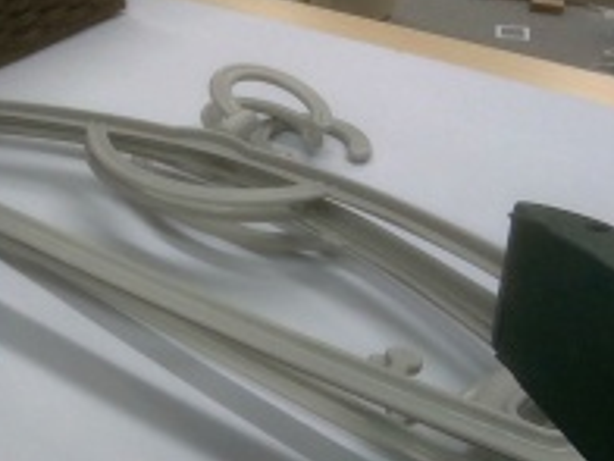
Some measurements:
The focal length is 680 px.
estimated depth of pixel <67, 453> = 21.1 cm
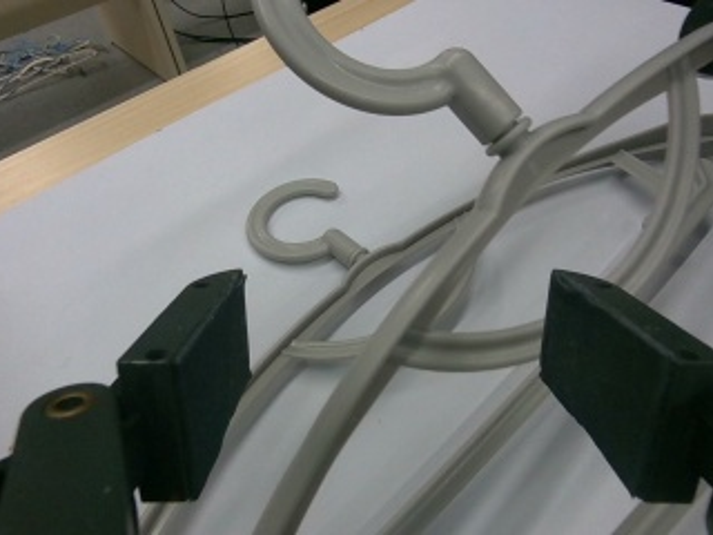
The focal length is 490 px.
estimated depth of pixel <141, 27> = 160.0 cm
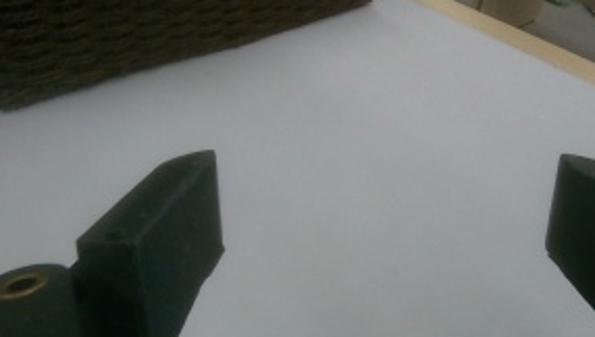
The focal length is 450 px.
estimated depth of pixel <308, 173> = 29.8 cm
